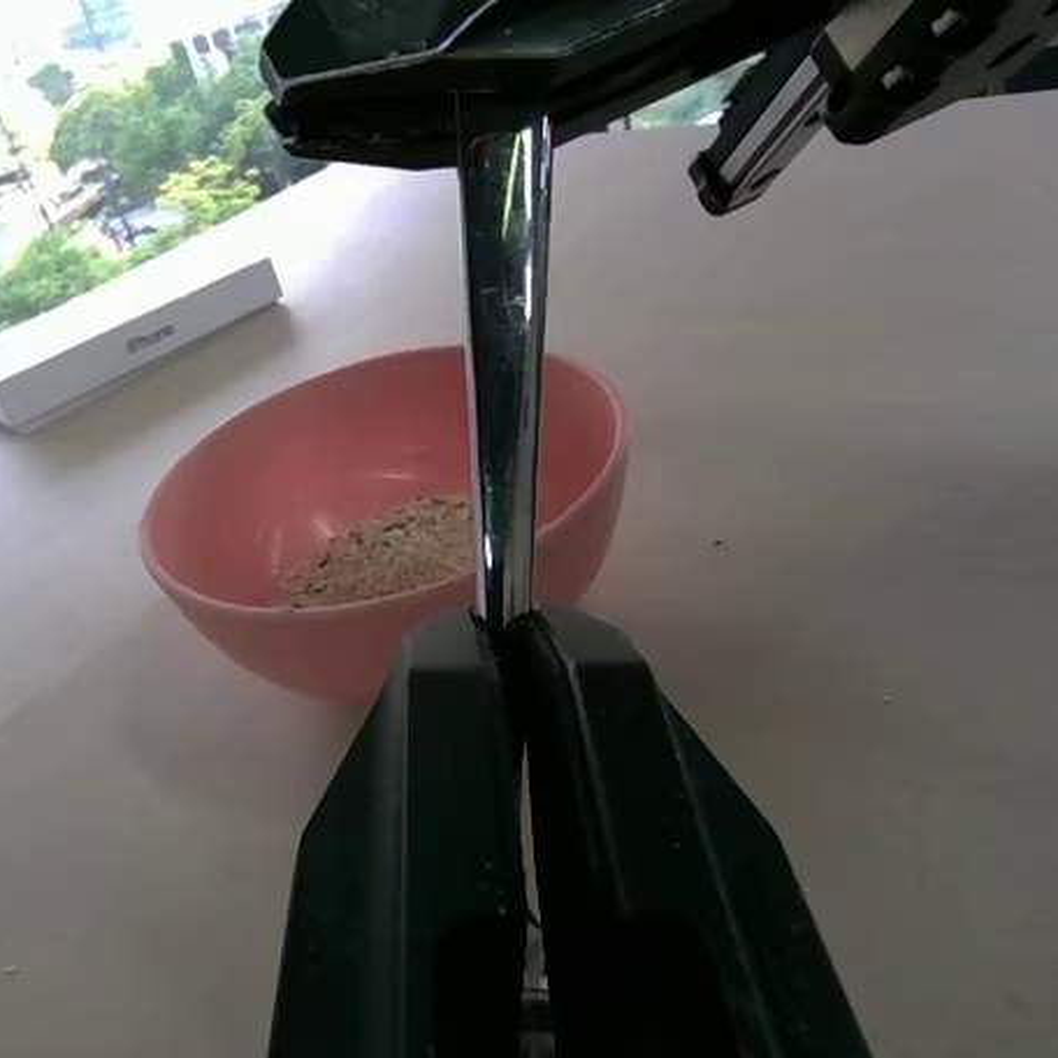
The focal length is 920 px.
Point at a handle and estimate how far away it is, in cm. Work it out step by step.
Position in the image: (499, 351)
Edges: (504, 131), (504, 629)
Span in the image = 629 − 131 = 498 px
True span ≈ 5.2 cm
Distance = focal length × true span / span in the image = 920 × 5.2 / 498 = 9.6 cm
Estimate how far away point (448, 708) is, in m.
0.07
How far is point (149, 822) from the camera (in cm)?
22.5
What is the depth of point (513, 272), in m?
0.10
